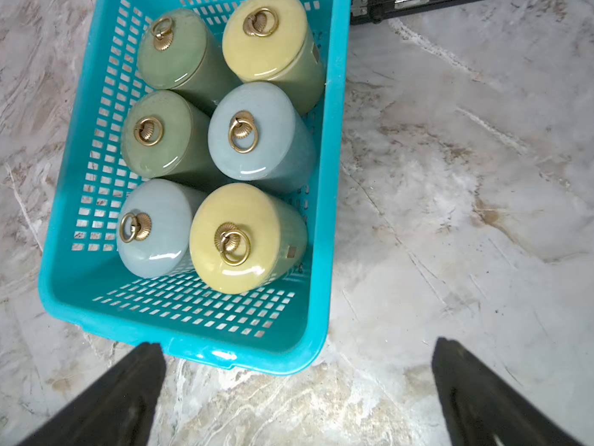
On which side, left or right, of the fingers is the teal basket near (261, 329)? I'd say left.
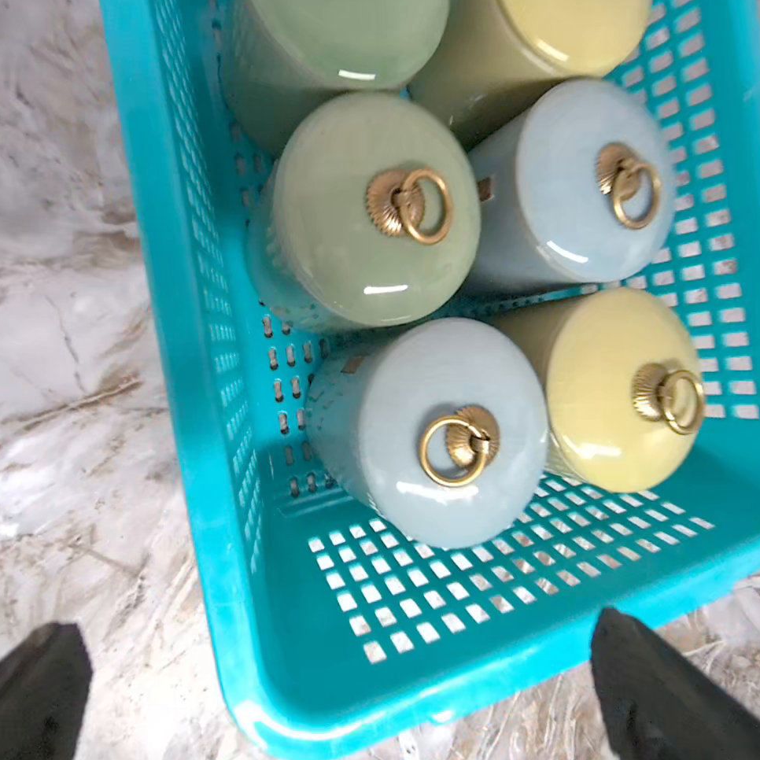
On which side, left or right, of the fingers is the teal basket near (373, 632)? I'd say right.
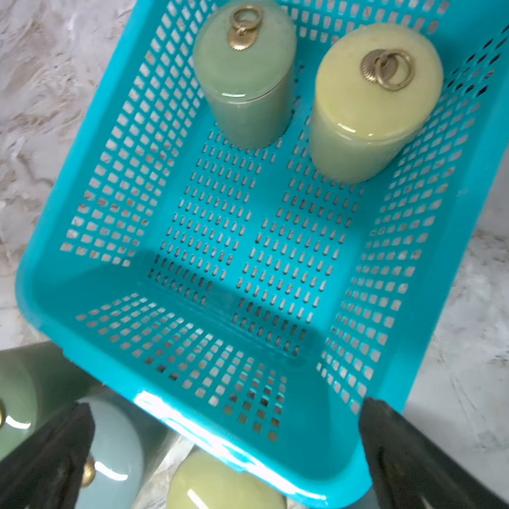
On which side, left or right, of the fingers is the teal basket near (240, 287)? I'd say right.
